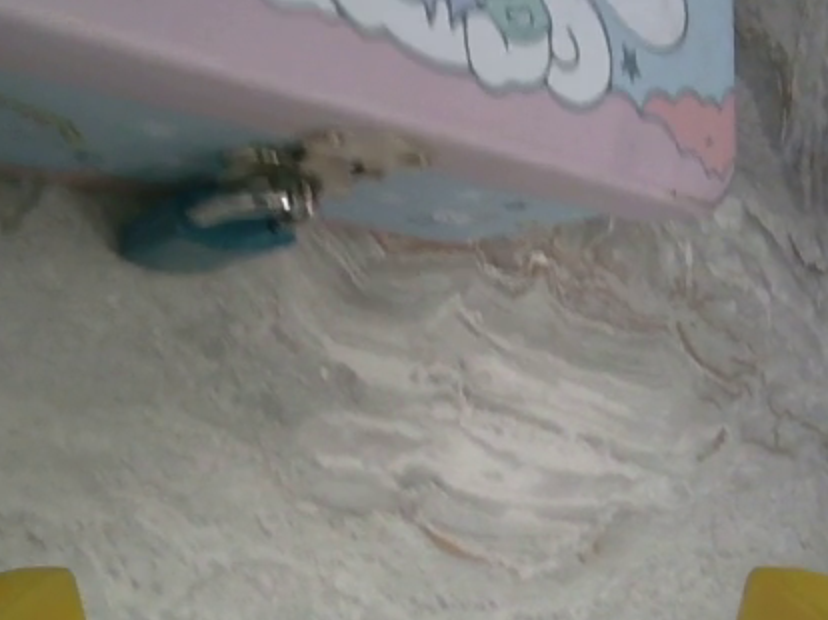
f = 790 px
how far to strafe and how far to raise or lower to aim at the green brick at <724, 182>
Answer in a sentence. I don't see the green brick anywhere in the frame.
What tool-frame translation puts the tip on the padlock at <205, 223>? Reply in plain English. 3.4 cm left, 2.9 cm up and 5.6 cm forward in the hand's frame.
